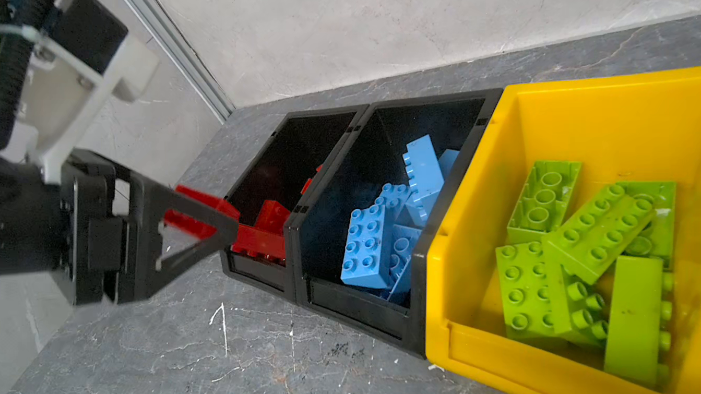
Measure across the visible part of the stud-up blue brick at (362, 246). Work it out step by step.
True span ~ 3.6 cm
Endpoints: (345, 246), (391, 247)
Span in pixels = sqrt((391 - 345)**2 + (247 - 246)**2) = 46 px
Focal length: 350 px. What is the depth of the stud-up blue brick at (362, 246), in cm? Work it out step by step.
Distance from the camera = focal length * true span / span in pixels = 350 * 3.6 / 46 = 27.4 cm
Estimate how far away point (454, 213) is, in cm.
20.2
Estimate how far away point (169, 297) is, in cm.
45.6
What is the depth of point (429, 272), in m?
0.19
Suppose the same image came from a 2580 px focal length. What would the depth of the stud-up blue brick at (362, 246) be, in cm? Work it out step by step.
Distance from the camera = focal length * true span / span in pixels = 2580 * 3.6 / 46 = 201.9 cm
